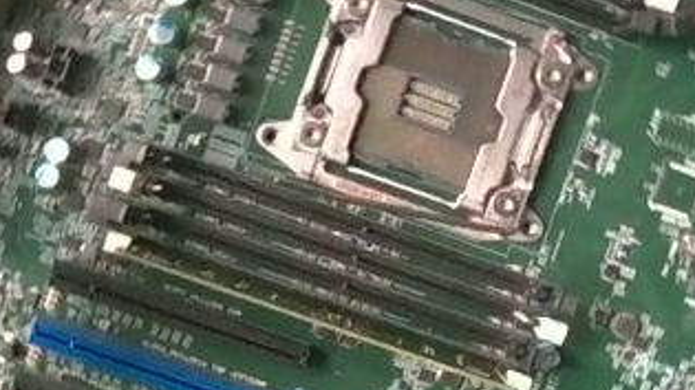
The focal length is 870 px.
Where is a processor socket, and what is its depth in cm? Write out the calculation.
Position in the image: (429, 104)
Edge pixels: (312, 64), (546, 148)
Size in pixels = √((546 − 312)² + (148 − 64)²) = 249 px
Physical size ≈ 8.4 cm
Distance from the camera = focal length × physical size ÷ size in pixels = 870 × 8.4 ÷ 249 = 29.3 cm
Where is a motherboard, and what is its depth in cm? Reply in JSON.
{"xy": [351, 135], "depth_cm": 29.4}
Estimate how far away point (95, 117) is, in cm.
29.5
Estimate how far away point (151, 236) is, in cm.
28.8
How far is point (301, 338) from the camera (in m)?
0.300
